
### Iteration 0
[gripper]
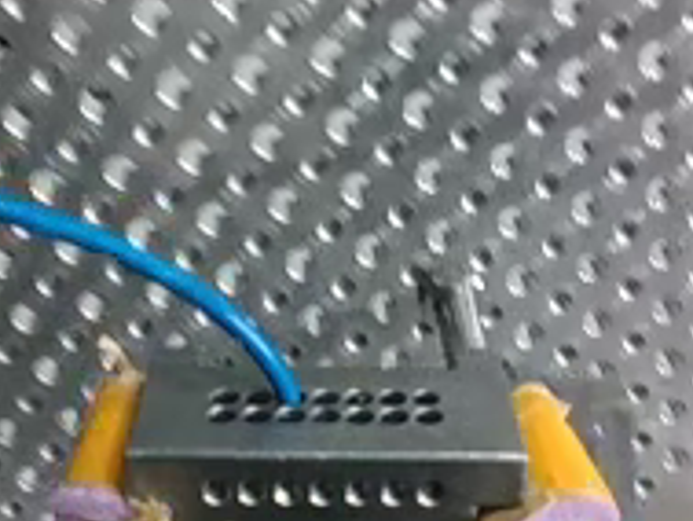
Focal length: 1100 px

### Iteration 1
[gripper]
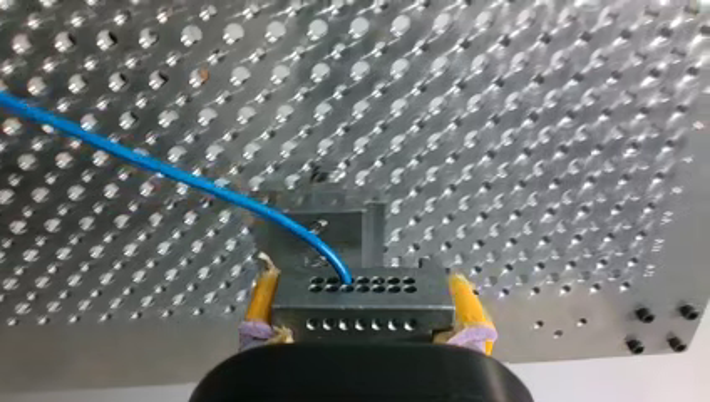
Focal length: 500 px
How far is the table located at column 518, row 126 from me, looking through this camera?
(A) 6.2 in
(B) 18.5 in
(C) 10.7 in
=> C
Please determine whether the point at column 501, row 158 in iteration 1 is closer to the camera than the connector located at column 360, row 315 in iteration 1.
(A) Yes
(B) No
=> B
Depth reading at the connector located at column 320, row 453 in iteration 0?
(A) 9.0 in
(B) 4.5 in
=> B
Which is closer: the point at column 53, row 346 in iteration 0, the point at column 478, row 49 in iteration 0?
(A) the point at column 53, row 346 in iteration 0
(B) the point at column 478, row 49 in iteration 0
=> B
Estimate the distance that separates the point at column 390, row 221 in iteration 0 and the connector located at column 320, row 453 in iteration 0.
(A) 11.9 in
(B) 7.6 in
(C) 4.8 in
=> B
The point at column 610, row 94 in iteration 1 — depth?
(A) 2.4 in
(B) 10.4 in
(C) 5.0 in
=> B
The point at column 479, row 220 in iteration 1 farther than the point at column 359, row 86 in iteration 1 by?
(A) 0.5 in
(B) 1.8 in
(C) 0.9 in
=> B
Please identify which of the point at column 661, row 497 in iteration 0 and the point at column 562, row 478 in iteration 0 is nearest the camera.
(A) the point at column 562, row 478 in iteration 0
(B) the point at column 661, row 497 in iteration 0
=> A
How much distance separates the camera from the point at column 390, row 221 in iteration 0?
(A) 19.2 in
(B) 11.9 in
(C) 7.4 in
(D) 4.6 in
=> B
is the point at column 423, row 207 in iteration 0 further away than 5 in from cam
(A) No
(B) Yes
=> B
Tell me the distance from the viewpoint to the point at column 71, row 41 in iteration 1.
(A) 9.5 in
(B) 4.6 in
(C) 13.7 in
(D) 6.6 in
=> A
